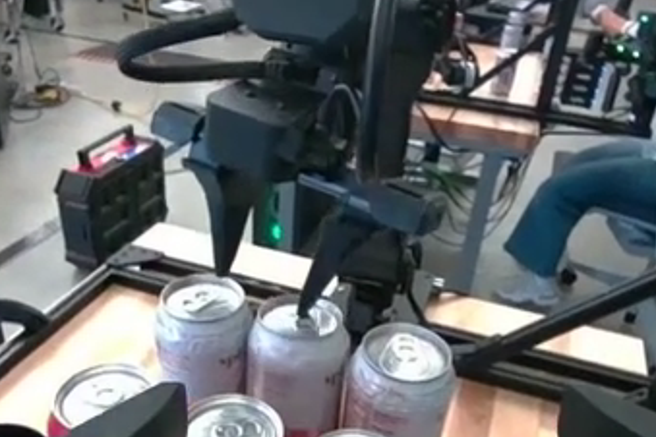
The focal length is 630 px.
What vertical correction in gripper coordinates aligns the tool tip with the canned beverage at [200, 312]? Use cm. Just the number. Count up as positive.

-8.5

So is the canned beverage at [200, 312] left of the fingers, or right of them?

left

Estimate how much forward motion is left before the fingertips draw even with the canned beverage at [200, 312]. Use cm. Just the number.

27.5

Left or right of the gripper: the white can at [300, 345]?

left

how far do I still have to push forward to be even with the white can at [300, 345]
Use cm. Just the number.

25.2

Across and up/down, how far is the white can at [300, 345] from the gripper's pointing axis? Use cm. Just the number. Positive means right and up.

[-2.5, -9.7]

